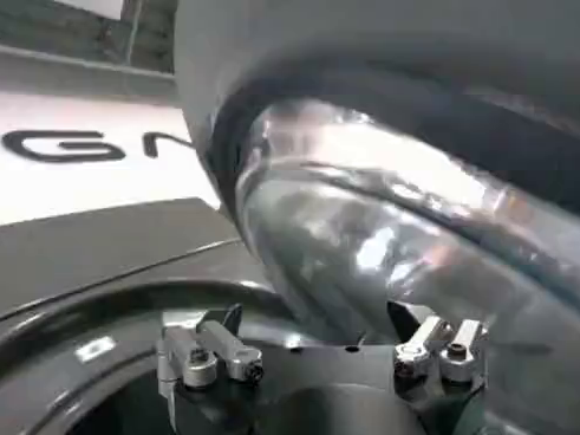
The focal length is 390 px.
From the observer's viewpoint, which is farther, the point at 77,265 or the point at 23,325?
the point at 77,265

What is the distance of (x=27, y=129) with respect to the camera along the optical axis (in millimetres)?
2176

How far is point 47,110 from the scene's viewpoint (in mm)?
2473

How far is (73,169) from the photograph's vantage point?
6.634 feet

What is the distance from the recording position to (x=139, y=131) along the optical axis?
2.77 m

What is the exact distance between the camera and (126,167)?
2.28 metres

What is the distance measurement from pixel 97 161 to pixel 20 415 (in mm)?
2131

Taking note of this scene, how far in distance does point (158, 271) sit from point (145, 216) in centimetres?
13.1

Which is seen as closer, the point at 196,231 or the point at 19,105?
the point at 196,231

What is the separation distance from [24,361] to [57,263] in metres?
0.14

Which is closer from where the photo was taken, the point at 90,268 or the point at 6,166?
the point at 90,268

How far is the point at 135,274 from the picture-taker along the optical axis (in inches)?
19.24

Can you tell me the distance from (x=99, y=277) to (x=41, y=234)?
3.68 inches

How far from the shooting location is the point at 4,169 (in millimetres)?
1787

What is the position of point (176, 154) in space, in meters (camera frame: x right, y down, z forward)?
(-0.782, -0.437, 2.709)

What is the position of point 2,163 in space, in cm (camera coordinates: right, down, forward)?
(-133.3, -25.0, 182.5)

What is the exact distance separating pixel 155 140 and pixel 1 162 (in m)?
1.06

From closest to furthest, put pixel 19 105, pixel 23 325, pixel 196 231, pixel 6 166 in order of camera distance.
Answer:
1. pixel 23 325
2. pixel 196 231
3. pixel 6 166
4. pixel 19 105

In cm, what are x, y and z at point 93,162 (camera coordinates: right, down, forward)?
(-108.0, -30.3, 216.2)

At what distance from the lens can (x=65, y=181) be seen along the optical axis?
1.90 m

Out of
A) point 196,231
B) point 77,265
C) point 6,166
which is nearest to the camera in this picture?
point 77,265

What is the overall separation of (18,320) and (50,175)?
181.7cm

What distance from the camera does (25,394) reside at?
0.32 meters
